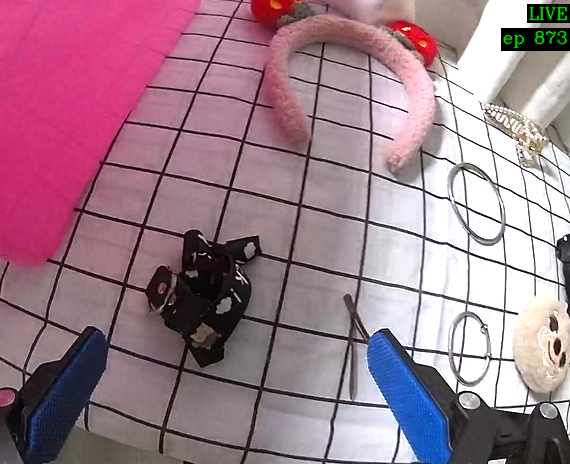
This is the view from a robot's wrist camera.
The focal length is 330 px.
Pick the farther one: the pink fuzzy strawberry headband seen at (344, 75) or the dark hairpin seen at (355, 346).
pink fuzzy strawberry headband
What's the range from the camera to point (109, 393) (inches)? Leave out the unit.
5.9
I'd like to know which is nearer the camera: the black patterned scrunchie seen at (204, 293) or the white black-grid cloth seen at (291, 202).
black patterned scrunchie
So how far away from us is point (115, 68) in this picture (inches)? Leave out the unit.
6.7
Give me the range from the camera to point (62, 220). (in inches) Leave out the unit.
6.9
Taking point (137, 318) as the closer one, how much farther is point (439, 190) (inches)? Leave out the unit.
2.8
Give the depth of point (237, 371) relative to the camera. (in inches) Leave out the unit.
6.8
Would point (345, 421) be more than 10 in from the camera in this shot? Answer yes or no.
no
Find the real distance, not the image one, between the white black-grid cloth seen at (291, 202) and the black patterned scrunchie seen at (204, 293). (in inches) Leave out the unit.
3.4
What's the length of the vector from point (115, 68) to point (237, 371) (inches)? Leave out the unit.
8.0
